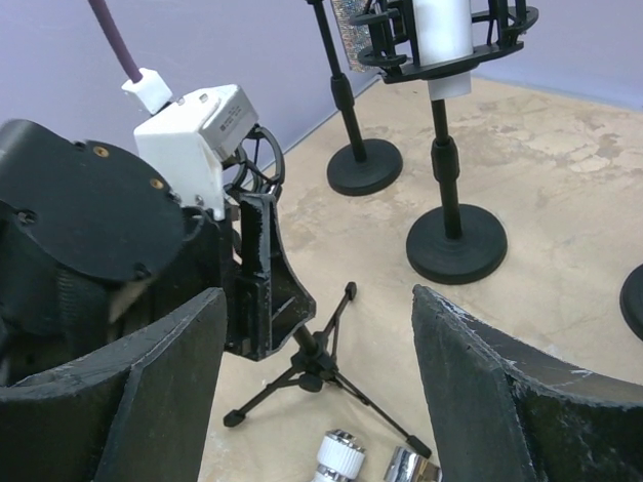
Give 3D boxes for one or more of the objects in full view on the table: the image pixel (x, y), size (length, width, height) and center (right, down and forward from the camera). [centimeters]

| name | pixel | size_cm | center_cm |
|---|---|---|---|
| black round base stand | [452, 243] | [10.4, 9.6, 14.2] | [13.2, -3.4, 45.5] |

